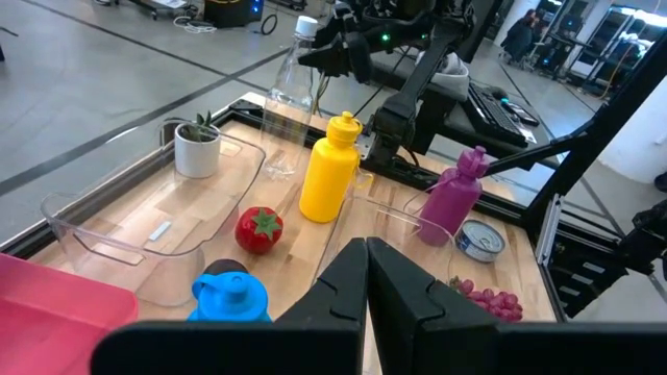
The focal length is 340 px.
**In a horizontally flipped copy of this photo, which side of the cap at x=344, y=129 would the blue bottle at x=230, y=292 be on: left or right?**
Right

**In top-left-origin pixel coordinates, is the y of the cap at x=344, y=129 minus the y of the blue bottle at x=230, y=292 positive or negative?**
Negative

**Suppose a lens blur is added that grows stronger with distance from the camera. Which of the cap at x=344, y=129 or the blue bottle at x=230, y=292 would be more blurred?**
The cap

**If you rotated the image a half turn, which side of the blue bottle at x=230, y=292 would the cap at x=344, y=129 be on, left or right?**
Left

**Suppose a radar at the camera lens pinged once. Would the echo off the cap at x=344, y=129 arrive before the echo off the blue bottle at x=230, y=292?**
No

